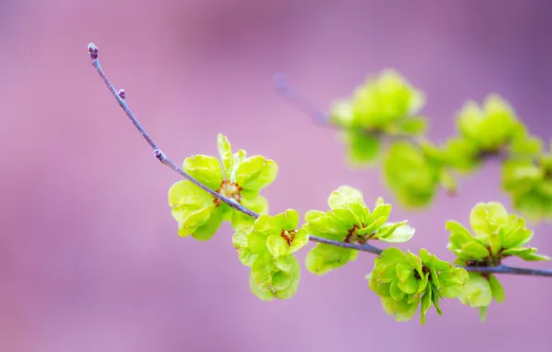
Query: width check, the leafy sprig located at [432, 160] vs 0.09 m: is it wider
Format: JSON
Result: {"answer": false}
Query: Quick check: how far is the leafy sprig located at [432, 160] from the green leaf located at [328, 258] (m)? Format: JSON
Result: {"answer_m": 0.090}
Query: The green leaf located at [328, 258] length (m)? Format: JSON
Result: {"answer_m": 0.012}
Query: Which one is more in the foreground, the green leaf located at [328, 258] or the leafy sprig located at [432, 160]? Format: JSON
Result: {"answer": "green leaf"}
